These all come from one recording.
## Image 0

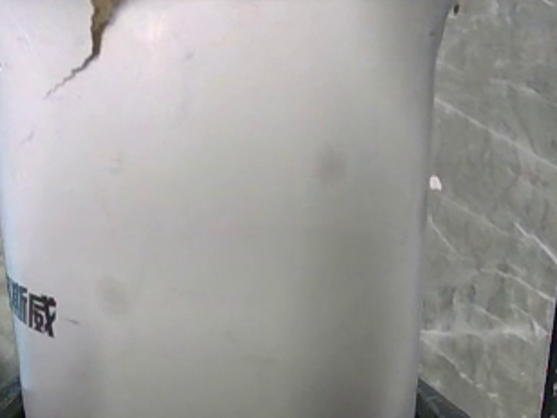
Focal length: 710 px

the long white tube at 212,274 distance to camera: 8.1cm
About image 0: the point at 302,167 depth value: 8.1cm
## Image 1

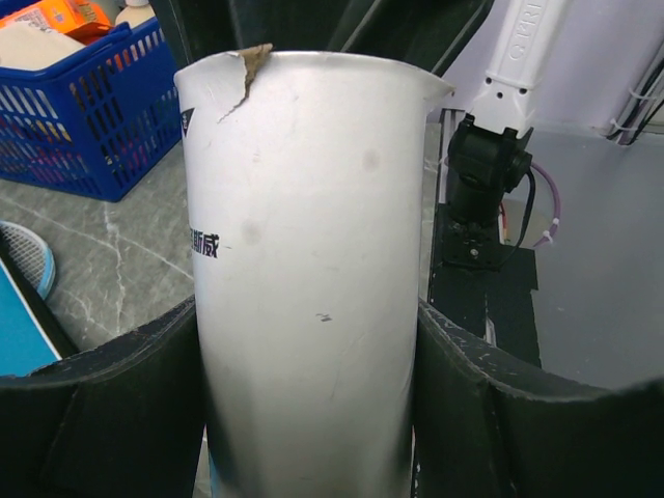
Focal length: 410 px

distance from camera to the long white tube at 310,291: 8.7cm
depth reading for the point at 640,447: 3.9cm
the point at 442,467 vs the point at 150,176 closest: the point at 442,467
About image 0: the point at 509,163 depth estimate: 39.8cm
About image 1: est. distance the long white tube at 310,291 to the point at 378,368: 2.7cm
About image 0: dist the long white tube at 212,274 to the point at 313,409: 2.2cm
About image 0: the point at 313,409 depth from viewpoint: 8.7cm
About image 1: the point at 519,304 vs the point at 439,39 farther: the point at 519,304
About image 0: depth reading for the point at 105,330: 8.5cm
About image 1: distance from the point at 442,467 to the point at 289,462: 3.6cm
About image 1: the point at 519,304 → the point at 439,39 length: 41.9cm
